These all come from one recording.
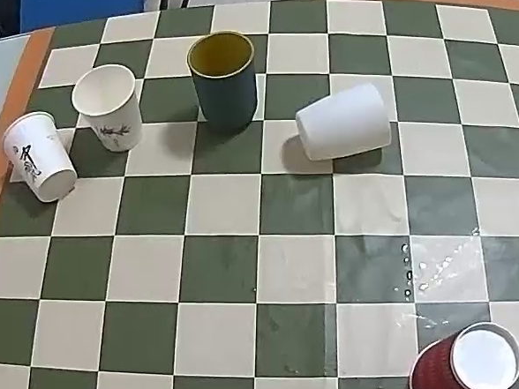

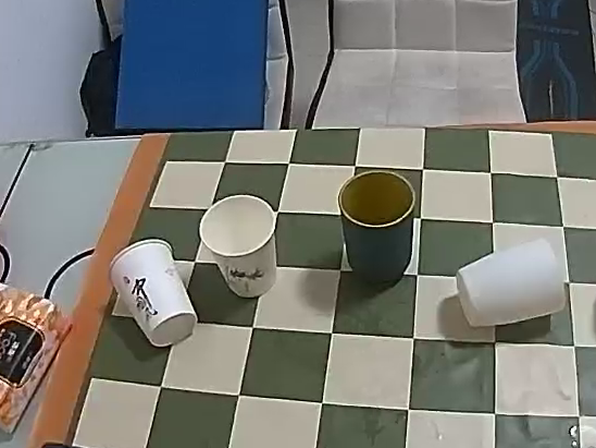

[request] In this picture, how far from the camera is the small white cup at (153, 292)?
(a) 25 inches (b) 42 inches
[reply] a
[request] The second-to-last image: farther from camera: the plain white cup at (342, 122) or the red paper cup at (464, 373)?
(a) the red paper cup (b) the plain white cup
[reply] b
